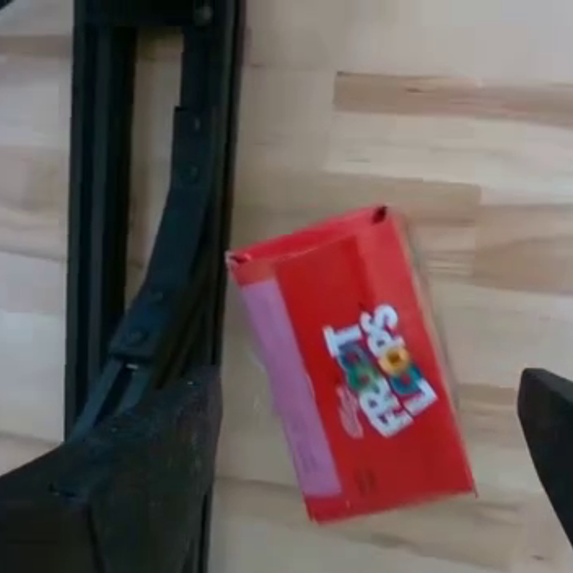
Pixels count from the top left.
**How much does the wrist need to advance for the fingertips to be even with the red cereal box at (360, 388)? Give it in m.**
Approximately 0.011 m.

